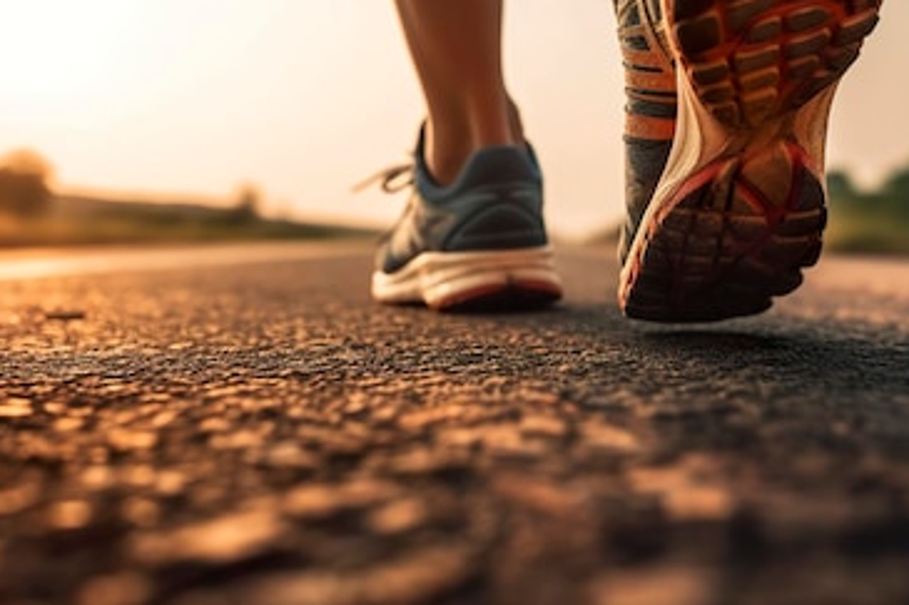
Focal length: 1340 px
Question: From this vantage point, how far off is the running shoe near column 471, row 237, in inches? No need to be exact. Answer in JSON.
Answer: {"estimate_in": 32}

Question: Tell me the distance from the viewpoint to the shoe midsole near column 466, row 275. Report lengths in inches. No need to be exact. Answer in JSON.
Answer: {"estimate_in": 31}

Question: Okay, pixel column 758, row 23 versus pixel column 452, row 250: which one's closer to the camera? Answer in JSON.
Answer: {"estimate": "pixel column 758, row 23"}

Question: Check whether the distance from the camera to pixel column 735, row 80 is below 8 inches. Answer in JSON.
Answer: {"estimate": false}

Question: What distance is there between the shoe midsole near column 466, row 275 and the running shoe near column 471, row 237, in inches? No need to be exact. Answer in JSON.
Answer: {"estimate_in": 1}

Question: Depth estimate for pixel column 711, row 235, please. Report lengths in inches. No need to be exact. Answer in JSON.
Answer: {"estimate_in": 23}

